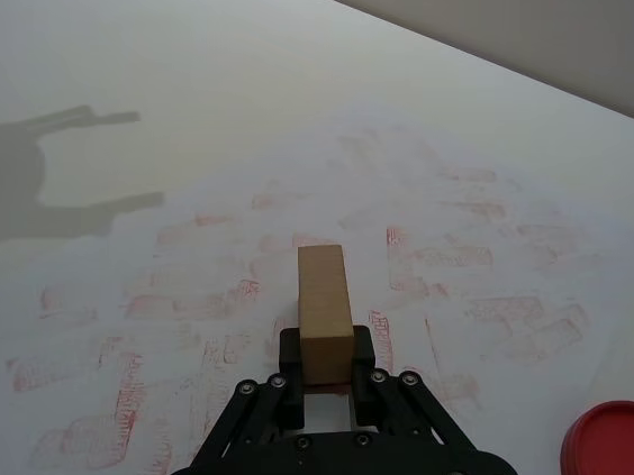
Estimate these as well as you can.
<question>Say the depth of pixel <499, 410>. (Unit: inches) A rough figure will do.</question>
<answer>7in.</answer>
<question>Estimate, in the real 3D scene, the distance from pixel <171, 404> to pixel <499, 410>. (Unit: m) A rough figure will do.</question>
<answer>0.13m.</answer>
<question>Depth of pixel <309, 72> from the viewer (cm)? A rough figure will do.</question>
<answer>35cm.</answer>
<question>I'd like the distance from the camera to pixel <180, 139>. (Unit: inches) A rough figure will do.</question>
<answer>11in.</answer>
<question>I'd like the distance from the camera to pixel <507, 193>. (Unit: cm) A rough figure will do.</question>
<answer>27cm.</answer>
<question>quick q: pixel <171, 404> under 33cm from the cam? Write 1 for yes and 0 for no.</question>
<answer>1</answer>
